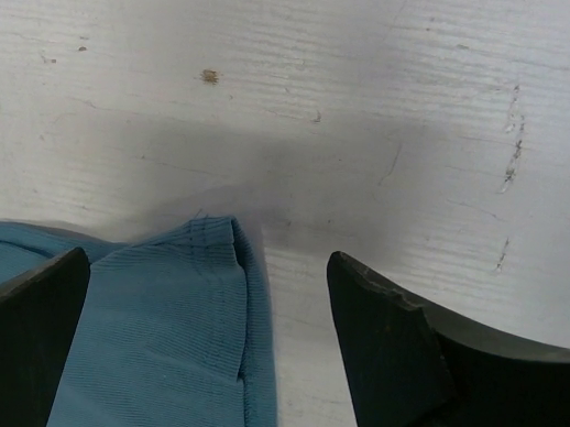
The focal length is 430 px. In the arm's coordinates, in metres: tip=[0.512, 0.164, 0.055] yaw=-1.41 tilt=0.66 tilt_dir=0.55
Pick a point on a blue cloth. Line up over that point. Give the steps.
Blue cloth: pixel (166, 389)
Spot straight below the gripper: (233, 231)
Gap right in the image ≈ -0.036 m
Gap up in the image ≈ -0.091 m
Image right, in the arm's axes = (cos(yaw), sin(yaw)) = (cos(-1.41), sin(-1.41)) = (0.160, -0.987)
Image up, in the arm's axes = (-sin(yaw), cos(yaw)) = (0.987, 0.160)
Move = gap right × image right + gap up × image up = -0.036 × (0.160, -0.987) + (-0.091) × (0.987, 0.160) = (-0.096, 0.021) m
New position = tip + move = (0.512, 0.164) + (-0.096, 0.021) = (0.416, 0.185) m
Distance to move = √((-0.096)² + 0.021²) = 0.098 m
Lined up before moving (within 0.02 m)? 0.098 ≥ 0.02, so no
